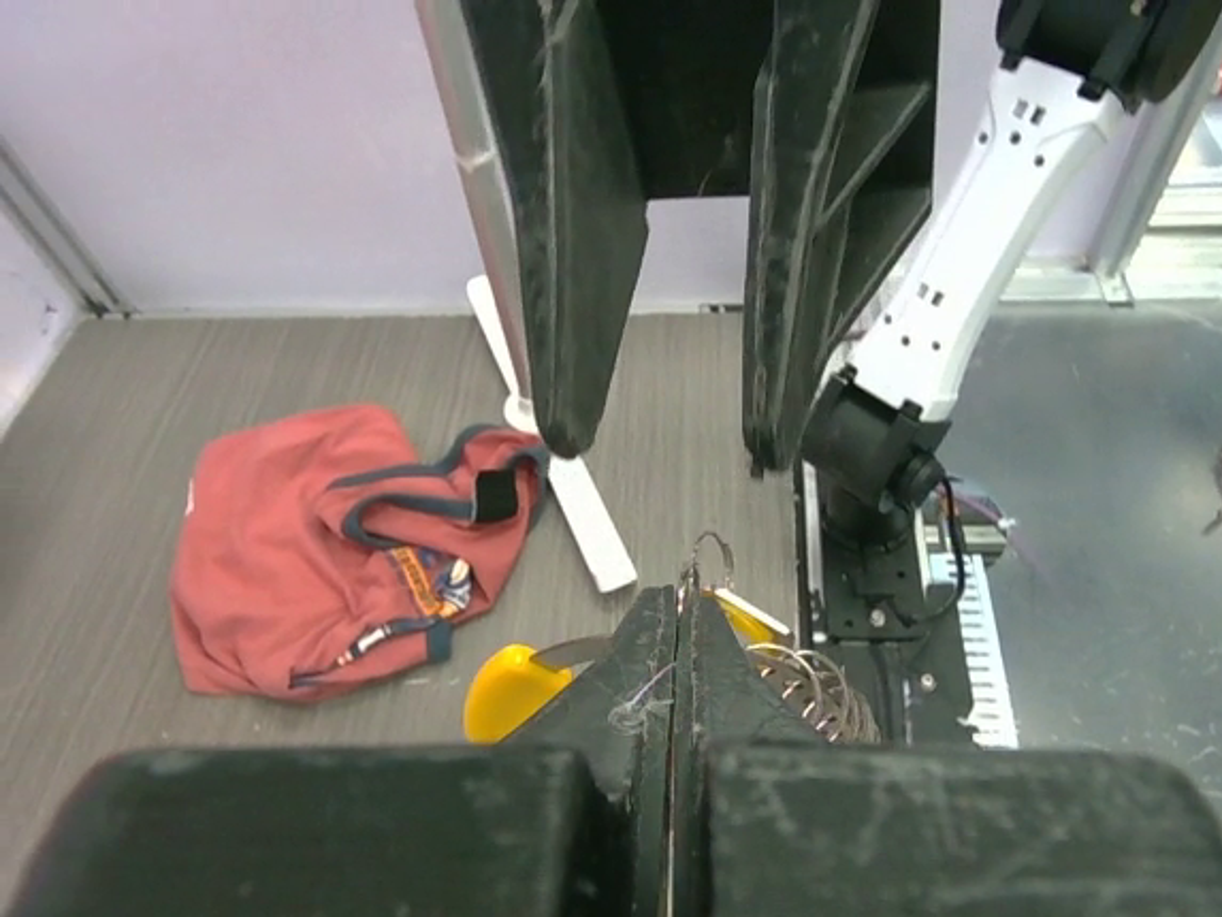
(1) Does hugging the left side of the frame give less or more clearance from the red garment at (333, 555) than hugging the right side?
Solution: less
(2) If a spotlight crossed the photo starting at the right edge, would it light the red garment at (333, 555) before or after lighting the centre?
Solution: after
